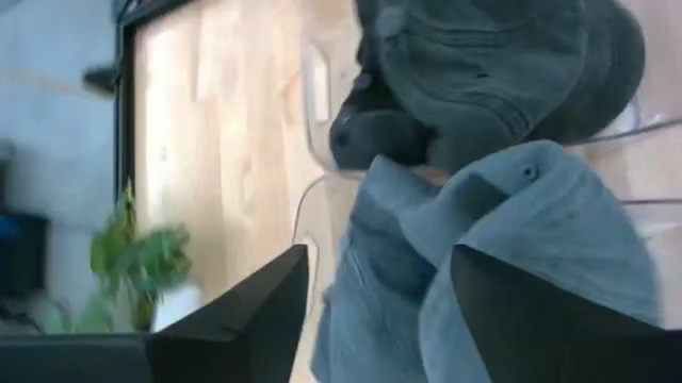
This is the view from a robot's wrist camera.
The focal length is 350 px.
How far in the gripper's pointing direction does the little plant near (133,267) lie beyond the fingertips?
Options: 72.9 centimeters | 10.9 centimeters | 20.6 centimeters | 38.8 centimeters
20.6 centimeters
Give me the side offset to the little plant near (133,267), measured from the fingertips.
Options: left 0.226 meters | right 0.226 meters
left 0.226 meters
